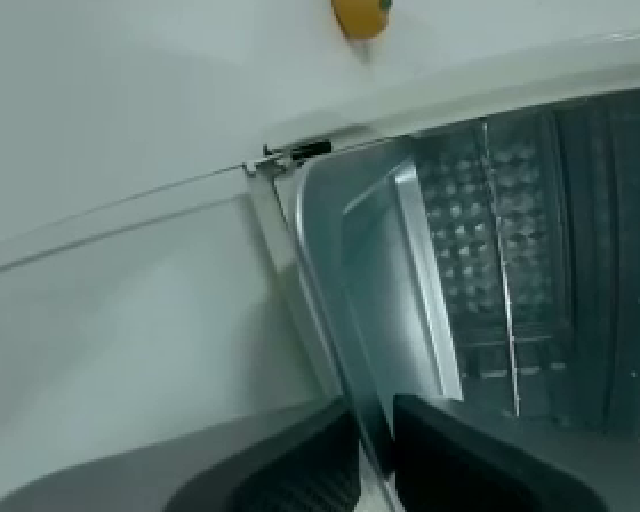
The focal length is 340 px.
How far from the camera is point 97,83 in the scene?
12.9 centimetres

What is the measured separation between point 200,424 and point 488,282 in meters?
0.391

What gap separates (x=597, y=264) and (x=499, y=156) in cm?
17.0

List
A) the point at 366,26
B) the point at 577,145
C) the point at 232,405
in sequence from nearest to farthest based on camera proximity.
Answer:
the point at 232,405 → the point at 577,145 → the point at 366,26

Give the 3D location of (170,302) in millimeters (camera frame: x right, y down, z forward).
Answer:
(-68, 22, 155)

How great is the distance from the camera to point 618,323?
0.213 m

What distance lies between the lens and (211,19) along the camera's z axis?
19.4 cm

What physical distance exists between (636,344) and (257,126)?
32.3 cm

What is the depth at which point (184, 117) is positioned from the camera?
0.562 feet

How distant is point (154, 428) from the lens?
0.446ft

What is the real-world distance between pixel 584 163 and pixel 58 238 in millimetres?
411

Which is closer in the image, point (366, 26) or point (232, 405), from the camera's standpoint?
point (232, 405)

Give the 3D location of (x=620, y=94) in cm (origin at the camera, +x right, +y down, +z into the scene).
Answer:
(17.6, -9.5, 14.5)

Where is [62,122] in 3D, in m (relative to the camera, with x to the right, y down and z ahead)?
(-0.102, -0.049, 0.116)

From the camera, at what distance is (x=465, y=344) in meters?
0.459

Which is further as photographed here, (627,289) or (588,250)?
(588,250)

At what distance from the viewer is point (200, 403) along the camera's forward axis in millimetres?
160

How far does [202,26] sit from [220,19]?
0.022 meters

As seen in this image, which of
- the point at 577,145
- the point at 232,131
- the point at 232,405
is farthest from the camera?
the point at 577,145

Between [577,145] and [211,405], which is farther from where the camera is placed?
[577,145]

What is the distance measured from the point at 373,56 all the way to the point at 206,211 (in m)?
0.462

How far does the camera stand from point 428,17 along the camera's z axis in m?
0.444

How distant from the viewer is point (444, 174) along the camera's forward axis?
15.47 inches
